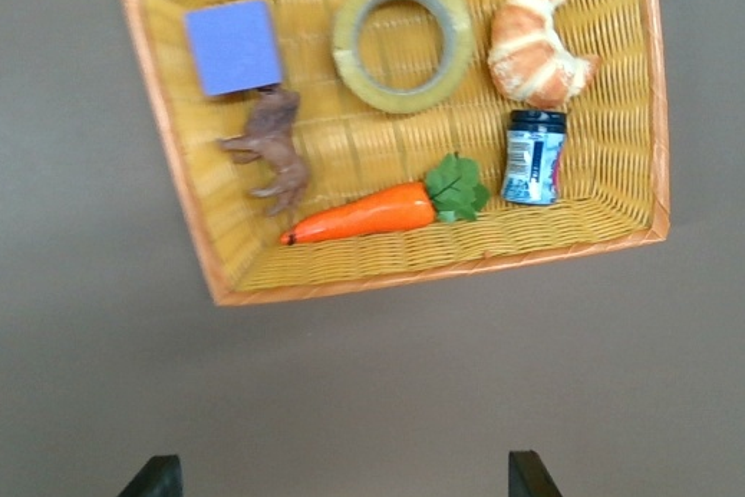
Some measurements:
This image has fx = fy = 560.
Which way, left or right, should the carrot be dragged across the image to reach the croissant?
Right
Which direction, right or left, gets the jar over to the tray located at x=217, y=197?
Left
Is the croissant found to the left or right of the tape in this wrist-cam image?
Right
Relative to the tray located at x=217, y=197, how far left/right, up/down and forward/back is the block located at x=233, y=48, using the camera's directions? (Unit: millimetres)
29 millimeters right, 105 millimeters up, 60 millimeters back
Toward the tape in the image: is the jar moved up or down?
Up
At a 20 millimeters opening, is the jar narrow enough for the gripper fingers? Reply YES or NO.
NO
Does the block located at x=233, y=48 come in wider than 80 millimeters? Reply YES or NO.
NO
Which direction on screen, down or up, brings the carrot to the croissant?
Up
